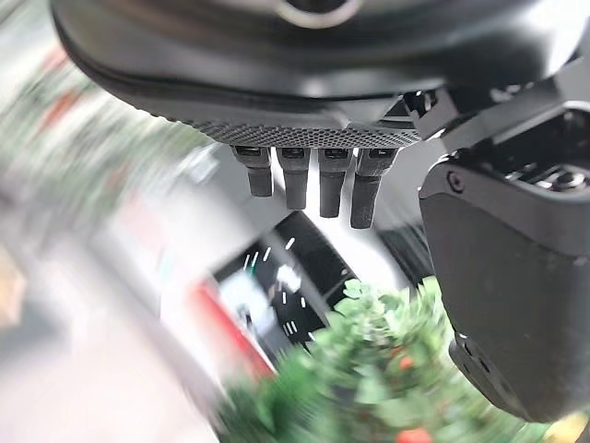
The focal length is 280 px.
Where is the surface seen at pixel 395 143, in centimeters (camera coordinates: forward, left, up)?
(8.8, -2.8, 2.8)

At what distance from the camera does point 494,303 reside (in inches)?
2.98

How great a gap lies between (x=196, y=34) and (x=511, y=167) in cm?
6.3

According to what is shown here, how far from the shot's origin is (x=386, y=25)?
0.042m

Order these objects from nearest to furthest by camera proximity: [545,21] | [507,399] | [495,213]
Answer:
[545,21]
[495,213]
[507,399]

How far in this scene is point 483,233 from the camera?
67mm

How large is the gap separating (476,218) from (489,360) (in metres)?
0.055

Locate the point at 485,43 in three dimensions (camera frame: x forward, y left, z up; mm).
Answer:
(43, -27, 29)

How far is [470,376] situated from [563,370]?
0.169 ft

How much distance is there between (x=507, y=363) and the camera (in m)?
0.084

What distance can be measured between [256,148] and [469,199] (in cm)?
8.4

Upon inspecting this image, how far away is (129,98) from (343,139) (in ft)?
0.191

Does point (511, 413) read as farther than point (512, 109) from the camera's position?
Yes

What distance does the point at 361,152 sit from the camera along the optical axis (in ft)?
0.479

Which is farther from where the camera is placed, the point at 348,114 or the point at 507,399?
the point at 507,399

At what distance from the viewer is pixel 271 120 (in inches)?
2.40

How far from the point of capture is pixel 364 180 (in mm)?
169

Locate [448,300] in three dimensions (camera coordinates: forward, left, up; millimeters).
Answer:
(97, -49, -24)

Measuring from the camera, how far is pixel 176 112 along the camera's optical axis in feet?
0.198

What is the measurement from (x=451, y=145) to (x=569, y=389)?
70 millimetres

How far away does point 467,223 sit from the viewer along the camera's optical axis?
71 mm

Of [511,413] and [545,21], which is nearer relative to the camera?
[545,21]

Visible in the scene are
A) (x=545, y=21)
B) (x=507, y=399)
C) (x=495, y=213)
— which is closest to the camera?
(x=545, y=21)
